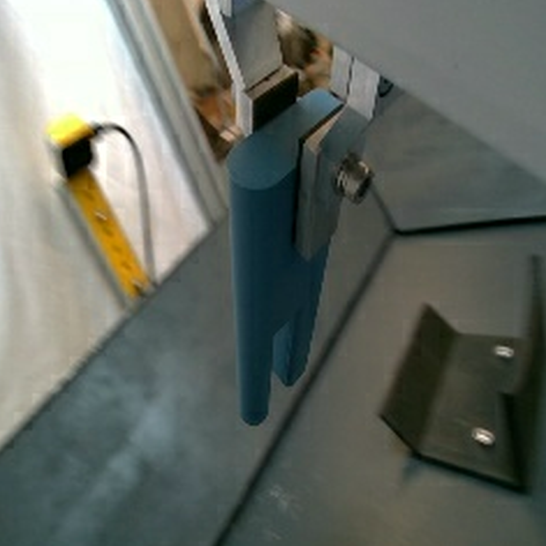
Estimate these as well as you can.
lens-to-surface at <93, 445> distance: 35.4 centimetres
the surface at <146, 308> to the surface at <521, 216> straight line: 47.1 centimetres
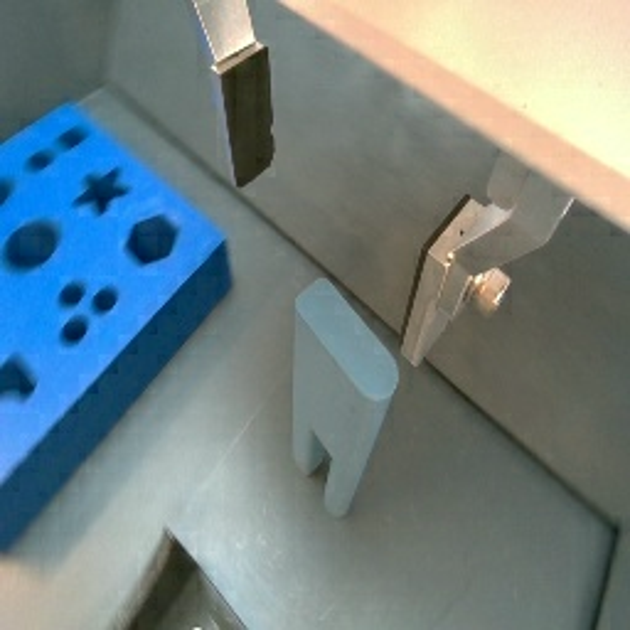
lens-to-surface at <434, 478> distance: 29.3 centimetres
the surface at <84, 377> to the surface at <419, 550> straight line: 25.1 centimetres
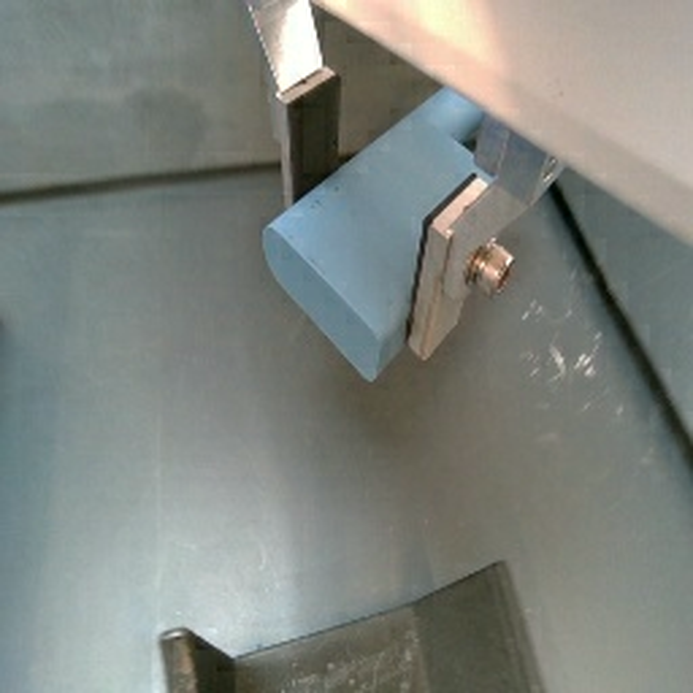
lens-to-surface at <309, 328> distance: 22.8 centimetres
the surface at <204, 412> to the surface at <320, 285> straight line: 9.8 centimetres
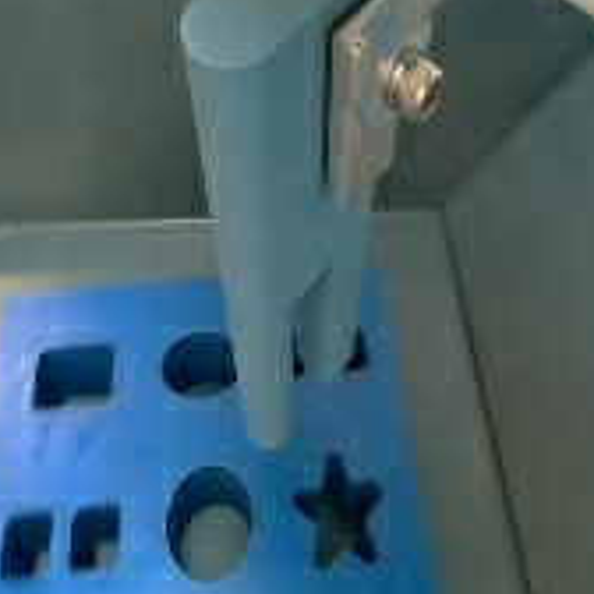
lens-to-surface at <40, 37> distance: 33.6 centimetres
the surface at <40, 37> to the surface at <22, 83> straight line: 2.9 centimetres
